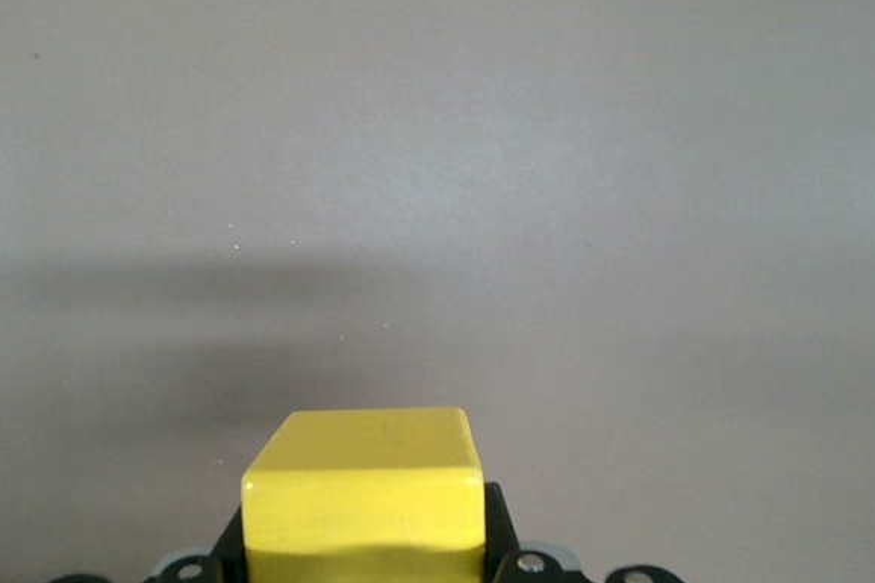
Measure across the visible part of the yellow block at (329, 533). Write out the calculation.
Real span ≈ 5.1 cm
Edges: (244, 533), (483, 533)
Span in pixels = 483 − 244 = 239 px
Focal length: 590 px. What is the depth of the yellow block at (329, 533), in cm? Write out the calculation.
Depth = focal length × real span ÷ span in pixels = 590 × 5.1 ÷ 239 = 12.6 cm
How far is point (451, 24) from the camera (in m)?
0.38
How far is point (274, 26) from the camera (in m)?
0.37
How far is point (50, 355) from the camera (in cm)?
38.6
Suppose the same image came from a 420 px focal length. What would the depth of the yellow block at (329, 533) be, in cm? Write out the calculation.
Depth = focal length × real span ÷ span in pixels = 420 × 5.1 ÷ 239 = 9.0 cm
